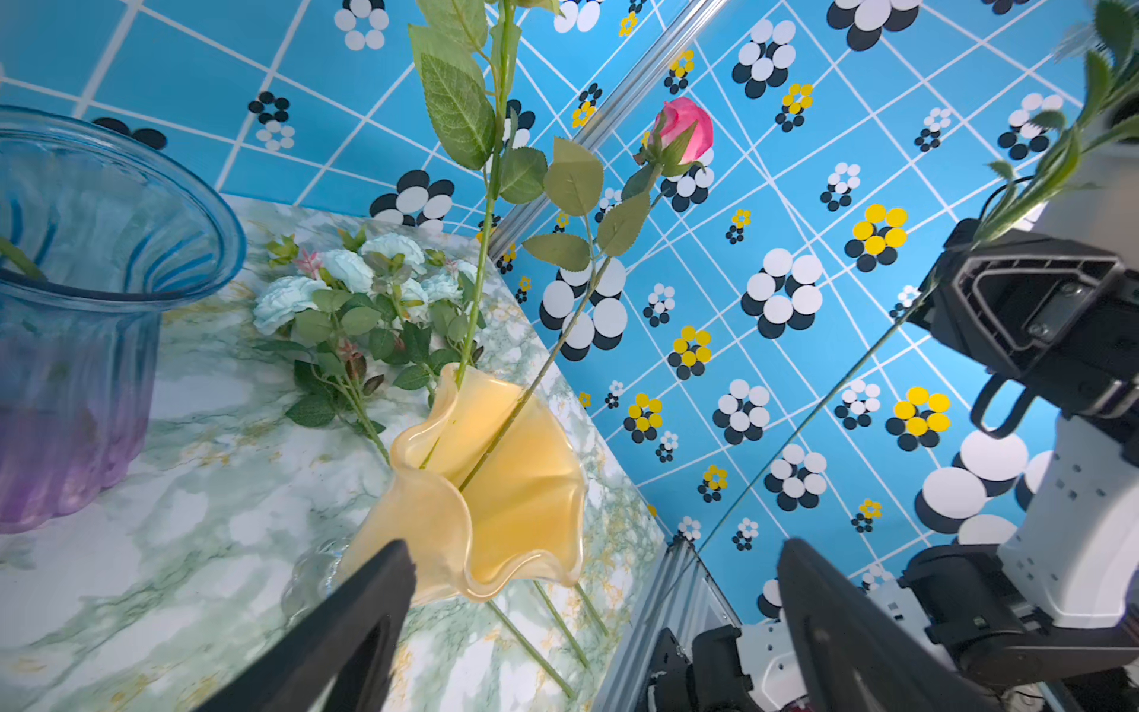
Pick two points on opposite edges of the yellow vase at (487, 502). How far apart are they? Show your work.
True span ≈ 14.2 cm
Edges: (447, 597), (534, 397)
Span in the image = √((534 - 447)² + (597 - 397)²) = 218 px
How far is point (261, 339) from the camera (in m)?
0.418
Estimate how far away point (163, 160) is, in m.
0.206
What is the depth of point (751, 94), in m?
0.721
